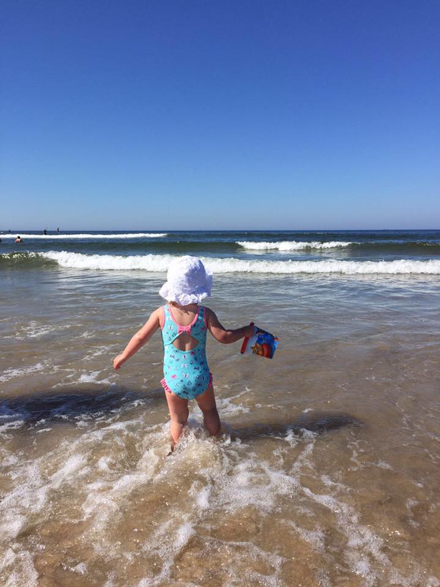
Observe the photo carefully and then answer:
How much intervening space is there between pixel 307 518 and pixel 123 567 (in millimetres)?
1185

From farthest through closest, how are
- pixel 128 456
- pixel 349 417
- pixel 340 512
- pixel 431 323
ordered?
pixel 431 323
pixel 349 417
pixel 128 456
pixel 340 512

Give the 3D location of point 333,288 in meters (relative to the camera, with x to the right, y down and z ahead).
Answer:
(3.57, -0.14, 11.66)

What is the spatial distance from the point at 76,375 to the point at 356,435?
3551 mm

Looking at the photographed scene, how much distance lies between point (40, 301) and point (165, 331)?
7.79 m

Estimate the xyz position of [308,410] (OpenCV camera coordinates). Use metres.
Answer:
(0.95, 1.25, 3.98)

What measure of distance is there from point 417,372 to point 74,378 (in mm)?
4522

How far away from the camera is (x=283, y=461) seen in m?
3.12

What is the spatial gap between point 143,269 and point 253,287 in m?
7.95

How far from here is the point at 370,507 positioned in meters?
2.57

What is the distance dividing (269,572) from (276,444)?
4.38ft

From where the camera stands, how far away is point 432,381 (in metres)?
4.62

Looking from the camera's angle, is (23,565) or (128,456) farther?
(128,456)

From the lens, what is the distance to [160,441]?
3408mm

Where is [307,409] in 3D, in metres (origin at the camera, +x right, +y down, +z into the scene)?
(0.95, 1.25, 4.01)

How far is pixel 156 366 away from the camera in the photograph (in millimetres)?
5305

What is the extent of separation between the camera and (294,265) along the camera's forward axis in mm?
17969

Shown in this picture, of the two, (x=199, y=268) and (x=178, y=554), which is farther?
(x=199, y=268)

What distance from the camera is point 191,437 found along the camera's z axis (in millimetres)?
3320

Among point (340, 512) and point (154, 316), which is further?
point (154, 316)

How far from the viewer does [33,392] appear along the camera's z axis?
4441mm

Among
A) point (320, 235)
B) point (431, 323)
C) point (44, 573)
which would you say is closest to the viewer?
point (44, 573)

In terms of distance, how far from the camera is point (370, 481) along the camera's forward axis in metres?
2.84
